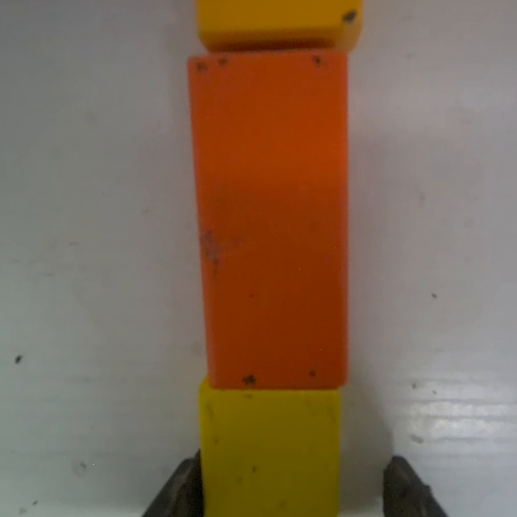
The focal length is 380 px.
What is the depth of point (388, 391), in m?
0.094
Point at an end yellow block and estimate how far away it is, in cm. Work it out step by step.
Position in the image: (271, 492)
Edge pixels: (204, 493), (338, 493)
Size in the image = 338 − 204 = 134 px
Real size ≈ 3.0 cm
Distance = focal length × real size ÷ size in the image = 380 × 3.0 ÷ 134 = 8.5 cm
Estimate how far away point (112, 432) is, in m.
0.099
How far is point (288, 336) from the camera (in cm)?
7.8
